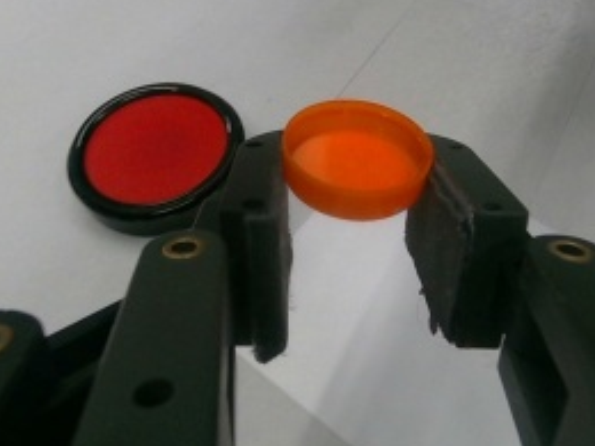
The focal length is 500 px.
Of the spot at pixel 143,113 and the spot at pixel 435,348, which one is farther from the camera? Reply in plain English. From the camera's viewpoint, the farther of the spot at pixel 435,348 and the spot at pixel 143,113 is the spot at pixel 143,113.
Of the spot at pixel 28,394 and the orange cap near 358,158, which one is farther from the camera? Reply in plain English. From the camera's viewpoint, the farther of the orange cap near 358,158 and the spot at pixel 28,394 is the orange cap near 358,158.
Of the spot at pixel 532,78 and the spot at pixel 207,296, which one is farther from the camera? Reply in plain English. From the camera's viewpoint, the farther of the spot at pixel 207,296 and the spot at pixel 532,78 is the spot at pixel 532,78.
